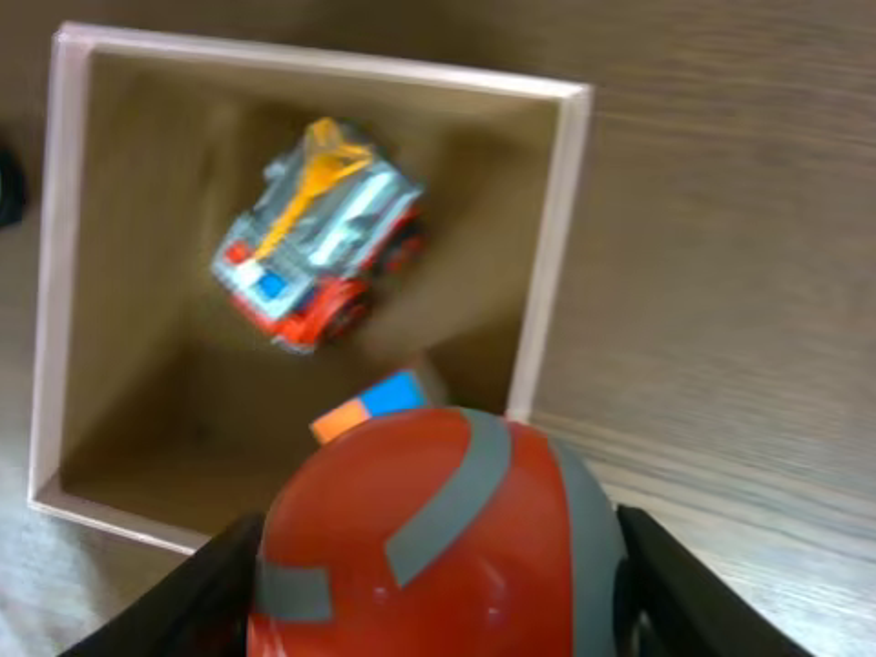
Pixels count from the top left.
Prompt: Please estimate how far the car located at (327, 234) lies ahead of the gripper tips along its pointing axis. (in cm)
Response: about 15.9 centimeters

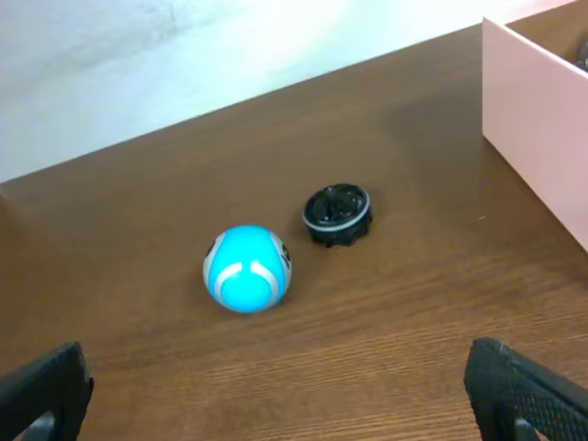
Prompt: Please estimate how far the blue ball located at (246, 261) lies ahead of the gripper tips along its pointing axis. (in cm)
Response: about 14.3 centimeters

